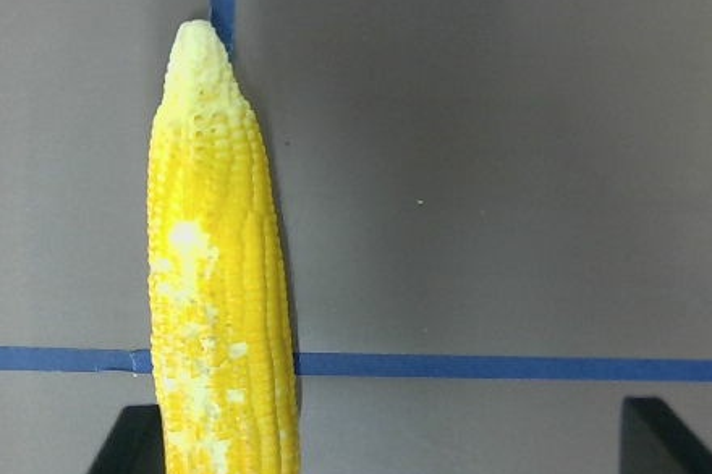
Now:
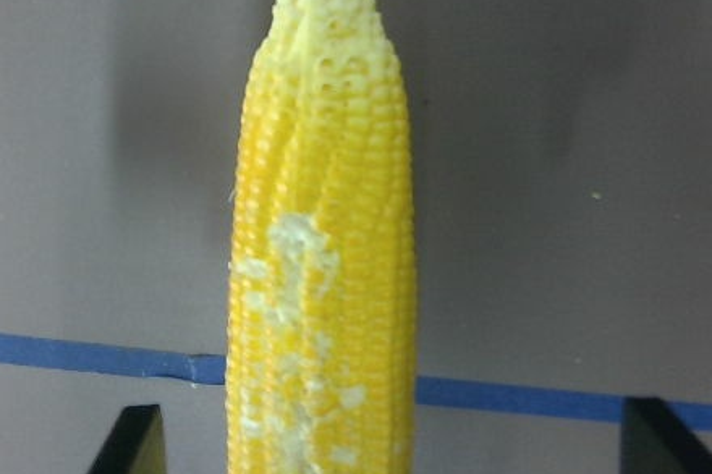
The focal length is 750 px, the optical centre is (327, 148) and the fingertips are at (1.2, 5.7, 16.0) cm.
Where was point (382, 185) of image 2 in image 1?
[245, 198]
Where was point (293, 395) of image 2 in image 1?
[195, 353]
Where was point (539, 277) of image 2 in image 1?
[387, 268]
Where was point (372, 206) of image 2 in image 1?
[239, 213]
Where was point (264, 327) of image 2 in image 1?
[171, 307]
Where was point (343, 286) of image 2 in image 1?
[223, 270]
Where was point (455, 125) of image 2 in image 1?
[309, 157]
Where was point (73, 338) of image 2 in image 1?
[41, 345]
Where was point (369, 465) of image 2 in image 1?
[257, 403]
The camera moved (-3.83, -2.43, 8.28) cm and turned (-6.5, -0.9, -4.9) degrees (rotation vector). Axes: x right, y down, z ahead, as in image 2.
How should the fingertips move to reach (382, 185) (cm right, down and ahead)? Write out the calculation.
Match in image 1: (245, 198)
Lens distortion: small
Corrected for the turn = (245, 198) rotated by (6.5, 0.9, 4.9) degrees = (257, 106)
Parallax in x = 257 - 382 = -125 px
Pixels from centre = 257 - 327 = -70 px
Depth = (focal length × move right - pixels from centre × move ahead) / parallax = (750 × (-3.83) - (-70) × 8.28) / (-125) = (-2872.5 - (-579.6)) / (-125) = -2292.9 / (-125) = 18.3 cm
Right of the camera = (x - centre x) × depth / focal length = (382 - 327) × 18.3 / 750 = 1.3 cm
Down from the camera = (y - centre y) × depth / focal length = (185 - 148) × 18.3 / 750 = 0.9 cm
Offset = (right, down, depth) - fingertips = (1.3, 0.9, 18.3) - (1.2, 5.7, 16.0) = (0.1, -4.8, 2.3) cm
Between the fingers? no
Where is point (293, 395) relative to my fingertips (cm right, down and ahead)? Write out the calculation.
Match in image 1: (195, 353)
Lens distortion: small
Corrected for the turn = (195, 353) rotated by (6.5, 0.9, 4.9) degrees = (197, 253)
Parallax in y = 253 - 395 = -142 px
Pixels from centre = 253 - 148 = 105 px
Depth = (focal length × move down - pixels from centre × move ahead) / parallax = (750 × (-2.43) - 105 × 8.28) / (-142) = (-1822.5 - 869.4) / (-142) = -2691.9 / (-142) = 19.0 cm
Right of the camera = (x - centre x) × depth / focal length = (293 - 327) × 19.0 / 750 = -0.9 cm
Down from the camera = (y - centre y) × depth / focal length = (395 - 148) × 19.0 / 750 = 6.3 cm
Offset = (right, down, depth) - fingertips = (-0.9, 6.3, 19.0) - (1.2, 5.7, 16.0) = (-2.1, 0.6, 3.0) cm
Between the fingers? no
